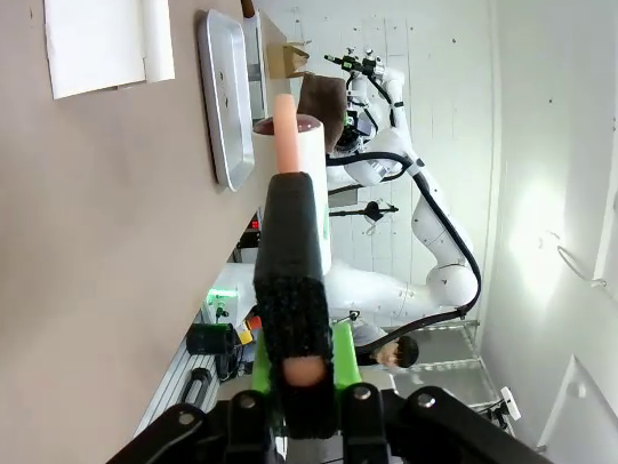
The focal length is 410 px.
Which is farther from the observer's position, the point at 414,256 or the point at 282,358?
the point at 414,256

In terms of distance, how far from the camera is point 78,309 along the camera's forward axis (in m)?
0.329

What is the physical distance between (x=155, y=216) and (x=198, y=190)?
181 millimetres

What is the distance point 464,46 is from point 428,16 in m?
0.447

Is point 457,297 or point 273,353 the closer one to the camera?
point 273,353

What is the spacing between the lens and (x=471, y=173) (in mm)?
3867

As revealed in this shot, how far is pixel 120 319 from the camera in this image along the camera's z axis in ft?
1.321

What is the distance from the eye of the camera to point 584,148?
2.210 metres

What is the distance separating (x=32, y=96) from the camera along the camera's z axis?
0.874 feet

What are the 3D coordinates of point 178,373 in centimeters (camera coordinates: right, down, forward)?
(-29.8, 32.1, 87.3)

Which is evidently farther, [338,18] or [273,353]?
[338,18]

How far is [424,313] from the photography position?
3.478 ft

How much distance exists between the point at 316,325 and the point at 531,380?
3.580 meters

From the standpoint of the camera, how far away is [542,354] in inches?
110.39

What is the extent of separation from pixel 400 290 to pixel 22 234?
939 millimetres

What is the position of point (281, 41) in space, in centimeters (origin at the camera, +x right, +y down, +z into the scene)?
(-18.6, -130.5, 262.0)

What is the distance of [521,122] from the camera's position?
314.8 centimetres

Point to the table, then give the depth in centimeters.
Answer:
(47, 247), 29.1 centimeters
